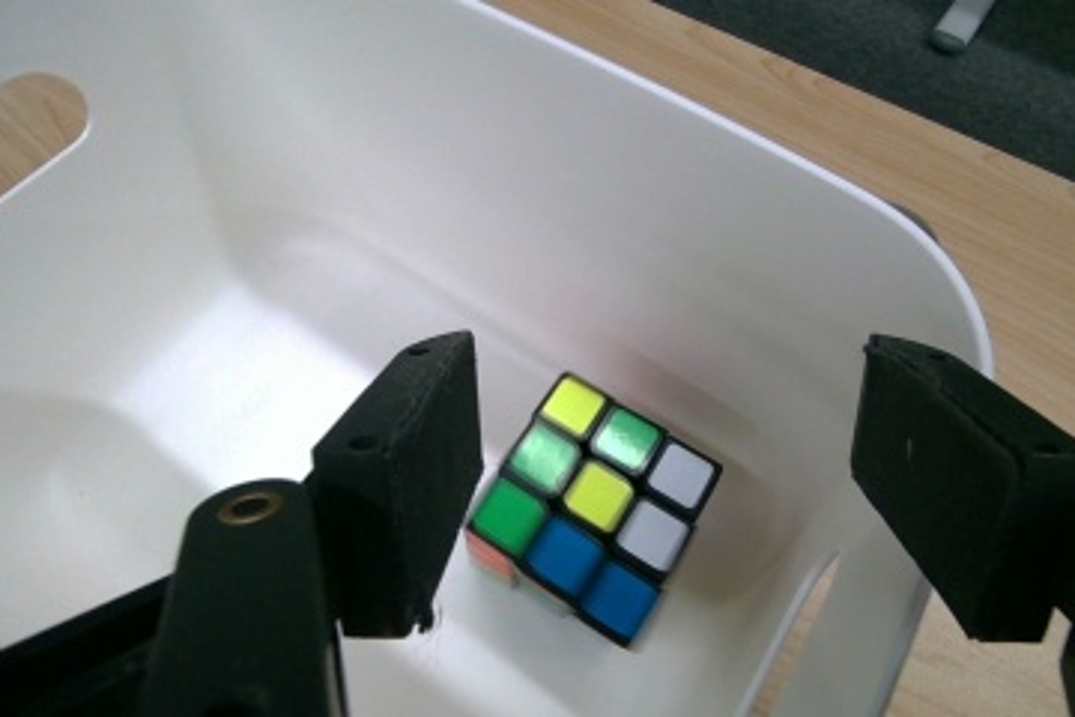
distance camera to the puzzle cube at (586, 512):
179 millimetres
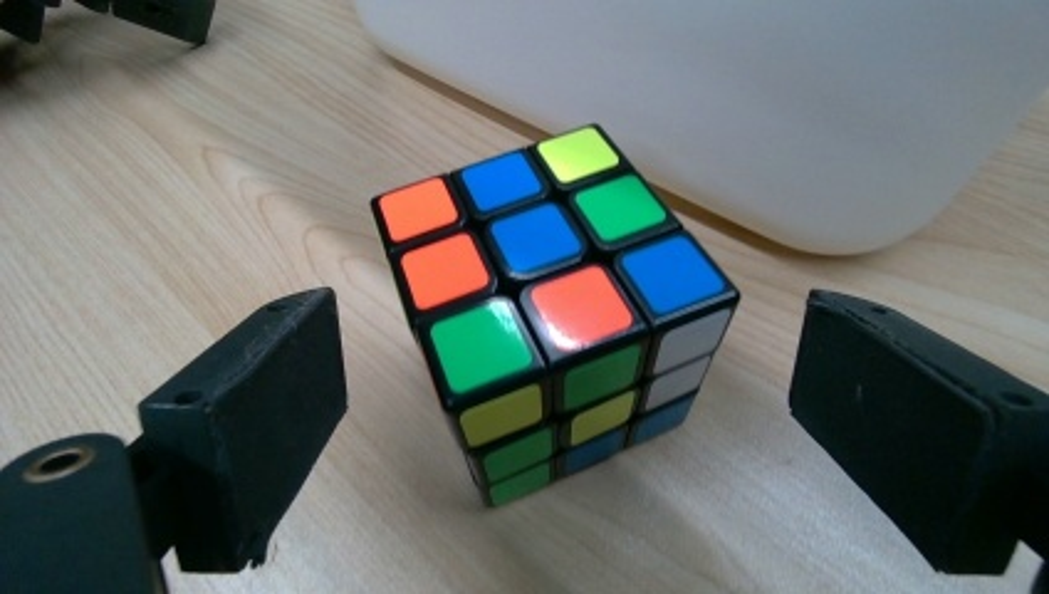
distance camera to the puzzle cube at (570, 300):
96 millimetres
